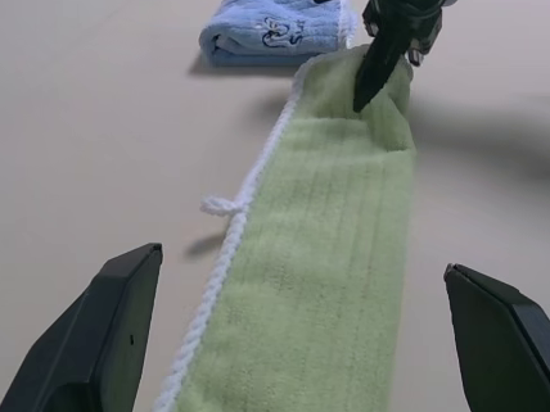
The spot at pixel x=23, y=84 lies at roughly fifty centimetres from the camera.
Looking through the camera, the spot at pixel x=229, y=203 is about thirty-five centimetres away.
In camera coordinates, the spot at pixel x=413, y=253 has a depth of thirty-three centimetres.
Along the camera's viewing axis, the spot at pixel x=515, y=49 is fifty-one centimetres out.
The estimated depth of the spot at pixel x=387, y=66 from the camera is forty-one centimetres.
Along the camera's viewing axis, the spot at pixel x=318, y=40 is forty-seven centimetres out.
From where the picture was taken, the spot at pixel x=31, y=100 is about forty-eight centimetres away.
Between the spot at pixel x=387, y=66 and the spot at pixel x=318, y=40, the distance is nine centimetres.
